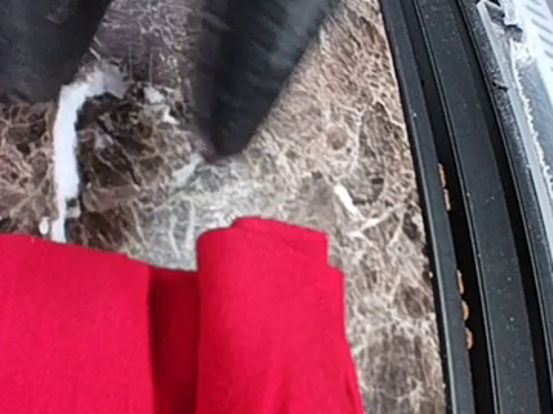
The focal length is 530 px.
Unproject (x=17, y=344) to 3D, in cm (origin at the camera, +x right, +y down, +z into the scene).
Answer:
(-4.6, 2.3, 8.4)

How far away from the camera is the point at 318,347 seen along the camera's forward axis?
0.09m

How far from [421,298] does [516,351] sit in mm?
40

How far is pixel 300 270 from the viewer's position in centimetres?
9.8

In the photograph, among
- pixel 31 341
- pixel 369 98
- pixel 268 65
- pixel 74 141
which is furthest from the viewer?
pixel 369 98

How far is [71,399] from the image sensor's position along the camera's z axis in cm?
8.3

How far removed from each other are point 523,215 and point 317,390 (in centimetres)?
12.4

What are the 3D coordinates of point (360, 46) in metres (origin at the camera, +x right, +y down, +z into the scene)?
(0.028, -0.054, 0.170)

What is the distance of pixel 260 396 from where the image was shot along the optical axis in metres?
0.08

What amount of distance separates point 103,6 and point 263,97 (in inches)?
1.75

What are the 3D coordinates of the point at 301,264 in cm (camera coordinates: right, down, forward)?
(0.5, 1.1, 9.8)

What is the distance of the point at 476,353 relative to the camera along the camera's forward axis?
0.453 feet

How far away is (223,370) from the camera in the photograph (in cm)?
8.3

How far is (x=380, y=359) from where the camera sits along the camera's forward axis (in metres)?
0.12

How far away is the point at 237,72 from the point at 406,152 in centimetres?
10.4

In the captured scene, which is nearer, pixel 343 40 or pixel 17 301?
pixel 17 301

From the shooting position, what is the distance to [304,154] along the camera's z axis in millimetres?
140

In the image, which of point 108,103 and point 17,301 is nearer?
point 17,301

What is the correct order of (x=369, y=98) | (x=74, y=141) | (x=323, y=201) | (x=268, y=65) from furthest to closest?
(x=369, y=98)
(x=323, y=201)
(x=74, y=141)
(x=268, y=65)

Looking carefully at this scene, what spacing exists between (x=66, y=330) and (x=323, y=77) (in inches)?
4.12

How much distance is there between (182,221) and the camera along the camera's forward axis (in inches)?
4.58

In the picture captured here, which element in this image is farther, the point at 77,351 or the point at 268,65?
the point at 77,351

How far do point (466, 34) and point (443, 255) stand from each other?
0.12 m
